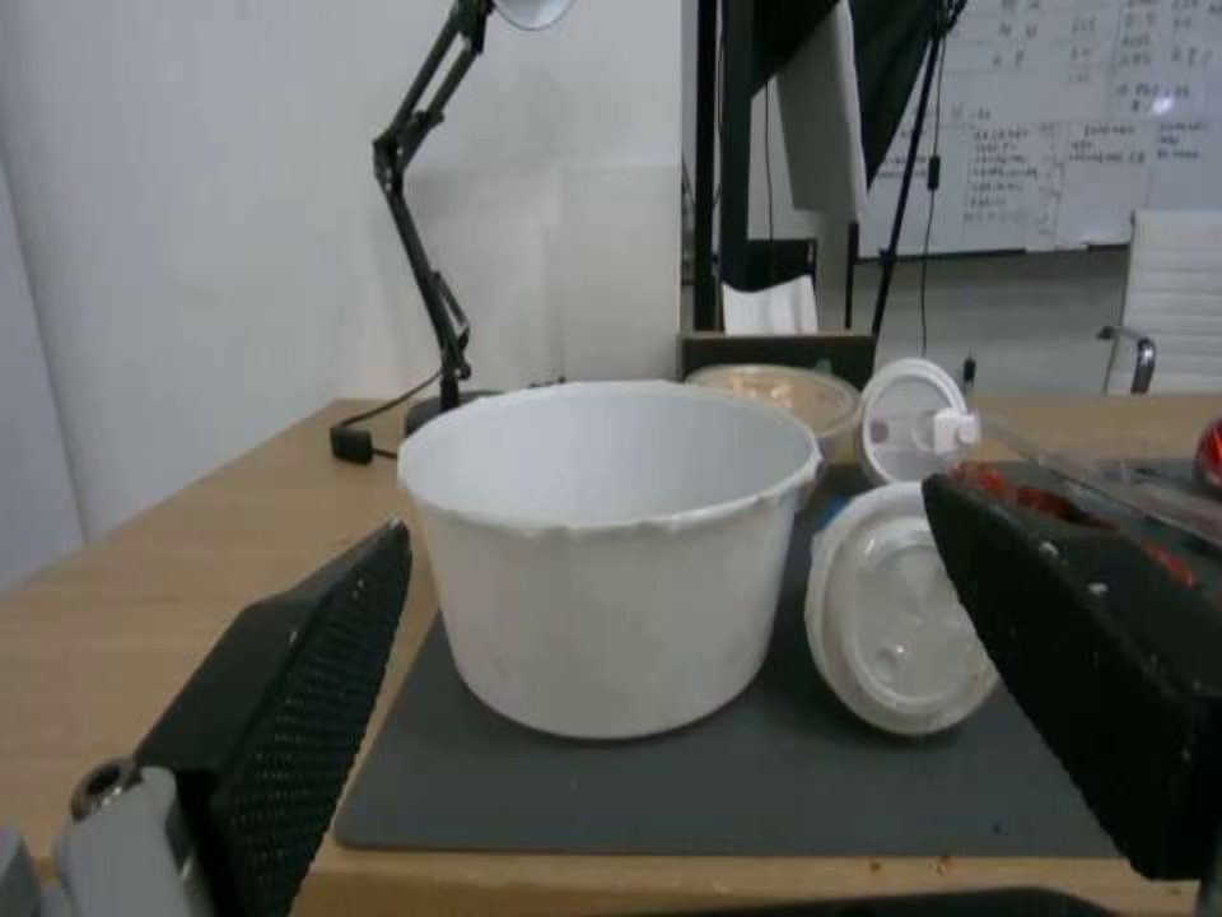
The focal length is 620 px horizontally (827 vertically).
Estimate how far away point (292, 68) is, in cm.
77.7
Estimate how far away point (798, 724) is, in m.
0.293
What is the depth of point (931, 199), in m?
2.402
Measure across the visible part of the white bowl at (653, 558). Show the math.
Actual span: about 16.5 cm
Edge pixels: (431, 564), (784, 556)
Span in the image = sqrt((784 - 431)^2 + (564 - 556)^2) = 353 px
